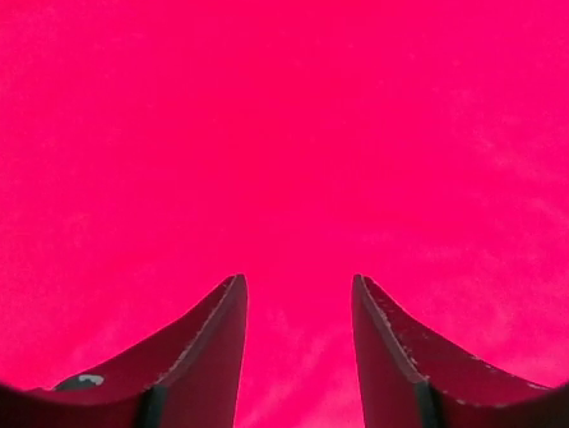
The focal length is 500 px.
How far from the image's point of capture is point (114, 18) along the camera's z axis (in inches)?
8.90

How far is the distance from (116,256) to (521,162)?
7.66 inches

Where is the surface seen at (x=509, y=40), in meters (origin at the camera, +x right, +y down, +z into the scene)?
(0.096, -0.074, 0.212)

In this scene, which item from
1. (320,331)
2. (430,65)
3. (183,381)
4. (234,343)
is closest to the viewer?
(183,381)

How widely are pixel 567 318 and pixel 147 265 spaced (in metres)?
0.204

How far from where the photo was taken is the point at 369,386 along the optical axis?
0.365ft

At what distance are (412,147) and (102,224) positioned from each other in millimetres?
151

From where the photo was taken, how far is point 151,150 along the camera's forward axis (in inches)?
9.27

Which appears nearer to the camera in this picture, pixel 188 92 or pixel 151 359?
pixel 151 359

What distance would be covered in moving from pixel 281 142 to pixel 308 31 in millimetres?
49

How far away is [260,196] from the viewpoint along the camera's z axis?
23.5cm

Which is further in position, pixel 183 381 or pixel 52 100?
pixel 52 100

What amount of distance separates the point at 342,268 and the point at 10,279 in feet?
0.548

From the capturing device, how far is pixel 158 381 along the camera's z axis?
73 mm

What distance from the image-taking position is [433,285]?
23.5 centimetres

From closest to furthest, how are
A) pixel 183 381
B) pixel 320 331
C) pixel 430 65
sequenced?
pixel 183 381 < pixel 430 65 < pixel 320 331

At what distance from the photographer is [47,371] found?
0.855ft

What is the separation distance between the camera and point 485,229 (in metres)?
0.227

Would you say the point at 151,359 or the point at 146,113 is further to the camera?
the point at 146,113

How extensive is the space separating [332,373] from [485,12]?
0.181 meters

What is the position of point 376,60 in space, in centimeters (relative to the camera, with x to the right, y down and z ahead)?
(4.0, -6.7, 21.9)

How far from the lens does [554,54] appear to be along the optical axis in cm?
21.1

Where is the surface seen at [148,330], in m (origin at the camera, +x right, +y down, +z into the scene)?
(-0.068, 0.058, 0.252)
